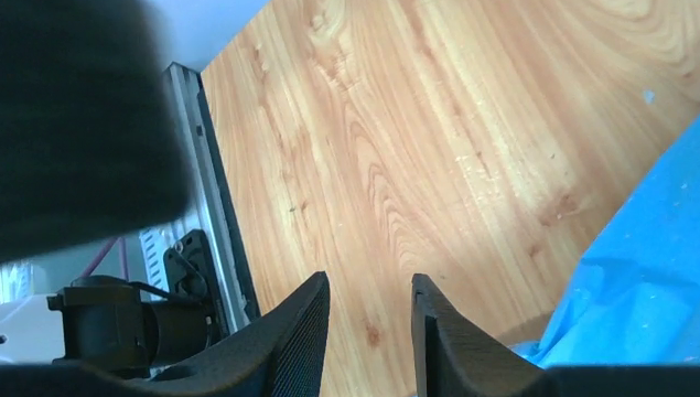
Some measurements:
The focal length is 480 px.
[INFO] depth reading for the spot at pixel (469, 28): 34.1 cm
[INFO] the spot at pixel (583, 237) or the spot at pixel (380, 258) farther away: the spot at pixel (380, 258)
[INFO] greater camera distance (the spot at pixel (318, 306), the spot at pixel (307, 197)): the spot at pixel (307, 197)
[INFO] distance camera to the spot at pixel (195, 299): 48.4 cm
[INFO] 3D dist the spot at pixel (236, 192) to the spot at pixel (469, 28): 27.5 cm
[INFO] point-to-point distance the spot at pixel (583, 237)–the spot at pixel (380, 258): 15.1 cm
